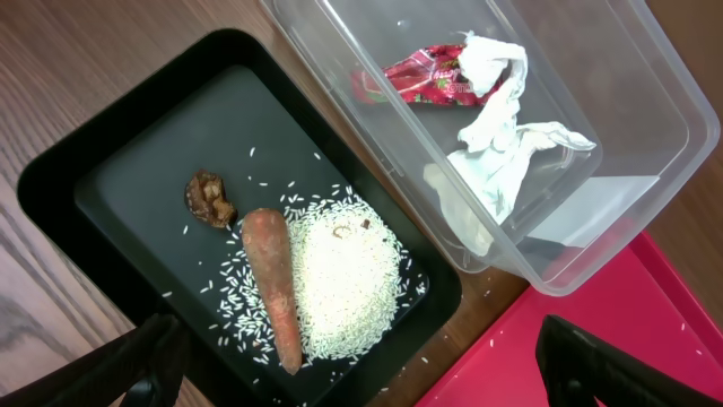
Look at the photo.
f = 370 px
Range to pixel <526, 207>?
33.7 centimetres.

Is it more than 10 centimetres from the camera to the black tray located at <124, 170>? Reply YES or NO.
YES.

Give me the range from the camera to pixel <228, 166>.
28.7 centimetres.

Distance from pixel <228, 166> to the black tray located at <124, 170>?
7.4 centimetres.

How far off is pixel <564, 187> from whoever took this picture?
34.0 centimetres.

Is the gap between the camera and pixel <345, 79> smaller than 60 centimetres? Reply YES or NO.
YES.

